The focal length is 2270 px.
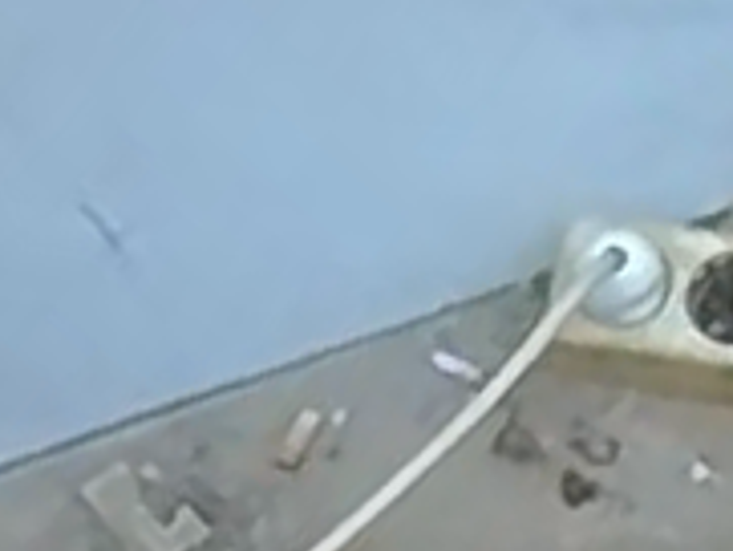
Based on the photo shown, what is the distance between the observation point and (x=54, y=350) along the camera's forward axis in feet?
2.91

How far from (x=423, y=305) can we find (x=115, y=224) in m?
0.13

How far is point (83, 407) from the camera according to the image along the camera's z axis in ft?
2.96

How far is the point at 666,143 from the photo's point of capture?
915 mm

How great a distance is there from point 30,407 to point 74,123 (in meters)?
0.12

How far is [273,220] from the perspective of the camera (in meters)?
0.89

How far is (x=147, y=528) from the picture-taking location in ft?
2.87

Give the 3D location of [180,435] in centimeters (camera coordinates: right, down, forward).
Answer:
(-7.3, 6.3, 90.2)

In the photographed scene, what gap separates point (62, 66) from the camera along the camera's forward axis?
2.772 ft

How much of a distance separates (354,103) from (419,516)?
161 mm

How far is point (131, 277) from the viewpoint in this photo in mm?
886

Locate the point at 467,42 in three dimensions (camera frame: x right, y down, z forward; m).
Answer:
(0.039, -0.091, 0.881)

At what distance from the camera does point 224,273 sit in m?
0.90

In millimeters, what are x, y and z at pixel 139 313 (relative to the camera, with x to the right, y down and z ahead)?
(-88, 15, 893)

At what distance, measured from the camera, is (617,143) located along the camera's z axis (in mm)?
911
